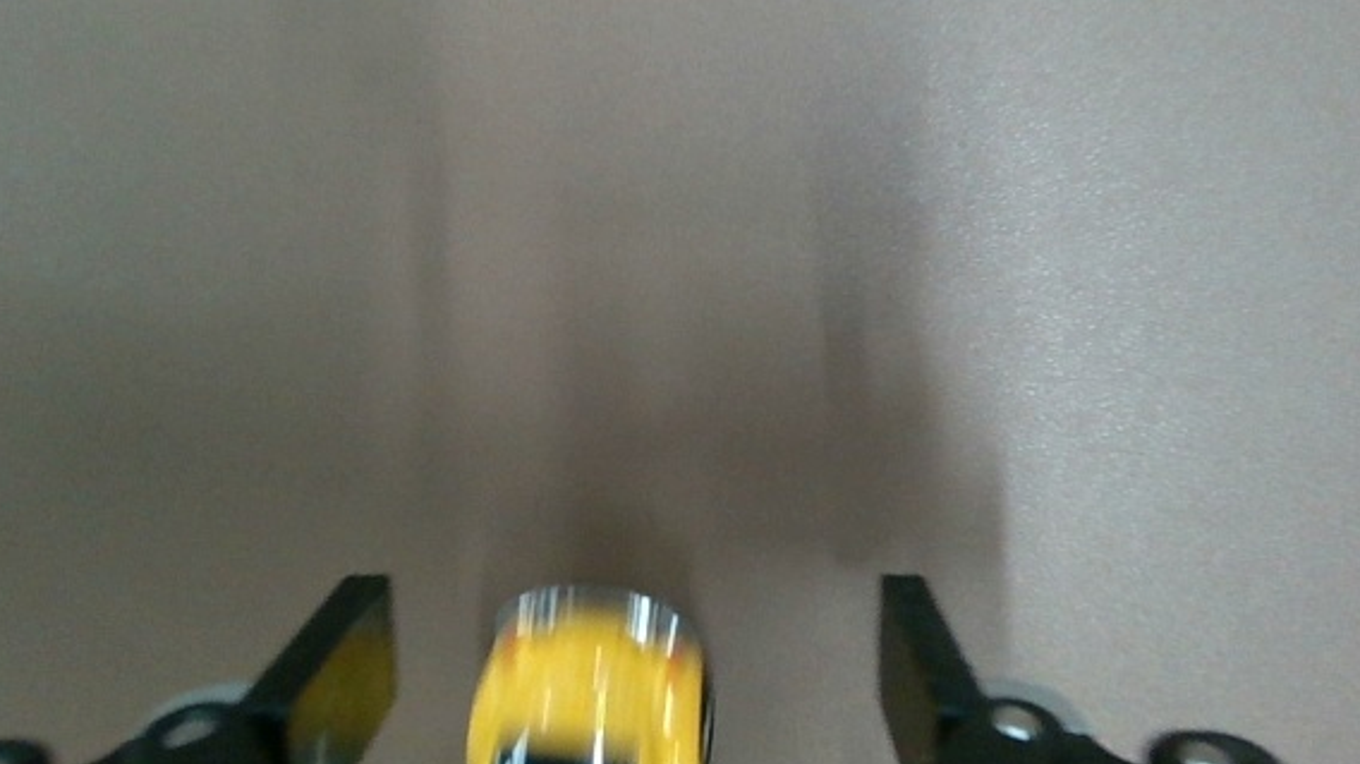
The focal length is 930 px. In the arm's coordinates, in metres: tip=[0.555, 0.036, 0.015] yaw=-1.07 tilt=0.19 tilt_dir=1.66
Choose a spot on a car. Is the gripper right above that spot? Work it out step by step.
Car: at (590, 717)
Going straight down, the gripper lands at: (670, 552)
Offset right in the picture ≈ -0.008 m
Offset up in the picture ≈ -0.019 m
Picture right, in the arm's axes = (cos(yaw), sin(yaw)) = (cos(-1.07), sin(-1.07)) = (0.480, -0.877)
Picture up, in the arm's axes = (-sin(yaw), cos(yaw)) = (0.877, 0.480)
Move = offset right * picture right + offset up * picture up = -0.008 * (0.480, -0.877) + (-0.019) * (0.877, 0.480) = (-0.021, -0.002) m
Target = tip + move = (0.555, 0.036) + (-0.021, -0.002) = (0.534, 0.034) m
Distance to move = sqrt((-0.021)^2 + (-0.002)^2) = 0.021 m
Lined up (within 0.02 m)? 0.021 >= 0.02, so no
